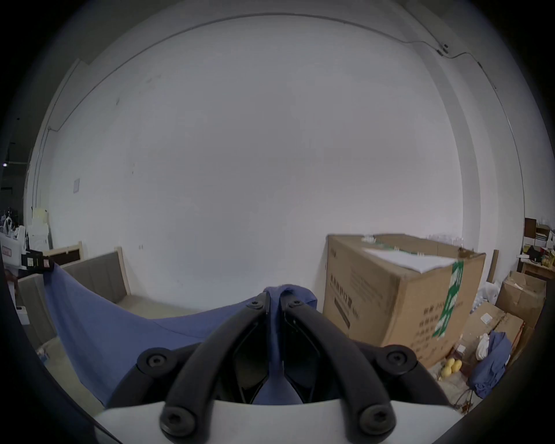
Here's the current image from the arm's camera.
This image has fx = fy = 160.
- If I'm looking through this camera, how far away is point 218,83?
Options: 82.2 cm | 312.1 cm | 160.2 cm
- 82.2 cm
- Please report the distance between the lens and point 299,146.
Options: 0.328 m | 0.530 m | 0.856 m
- 0.856 m
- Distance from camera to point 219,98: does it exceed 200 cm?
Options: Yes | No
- No
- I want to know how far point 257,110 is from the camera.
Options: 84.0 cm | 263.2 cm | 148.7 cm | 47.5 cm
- 84.0 cm
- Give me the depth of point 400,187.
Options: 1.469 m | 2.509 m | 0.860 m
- 0.860 m
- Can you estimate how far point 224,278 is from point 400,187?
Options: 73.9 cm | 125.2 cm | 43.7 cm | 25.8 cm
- 125.2 cm
